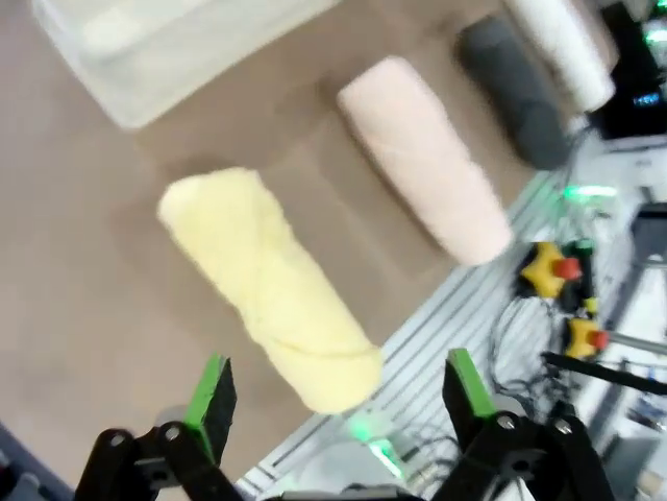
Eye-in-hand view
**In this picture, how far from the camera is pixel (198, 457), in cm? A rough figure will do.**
8 cm.

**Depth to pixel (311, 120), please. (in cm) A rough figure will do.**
35 cm.

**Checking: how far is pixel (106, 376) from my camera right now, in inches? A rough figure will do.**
11 in.

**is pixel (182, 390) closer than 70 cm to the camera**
Yes.

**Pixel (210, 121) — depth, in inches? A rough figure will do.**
12 in.

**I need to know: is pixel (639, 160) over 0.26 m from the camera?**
Yes.

